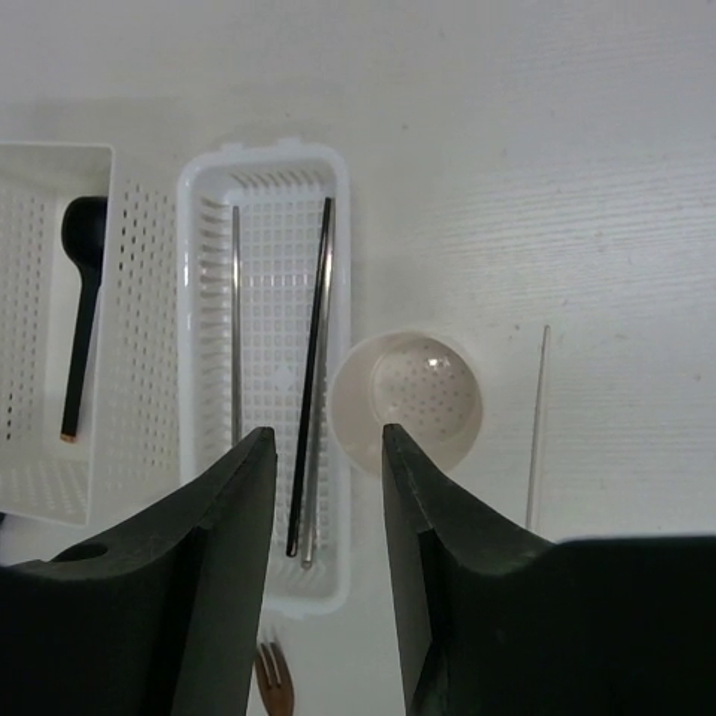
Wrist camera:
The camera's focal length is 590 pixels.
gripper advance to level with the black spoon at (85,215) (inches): 8.5
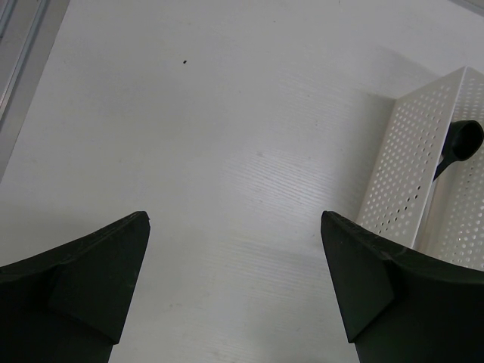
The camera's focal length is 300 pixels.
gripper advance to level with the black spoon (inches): 7.1
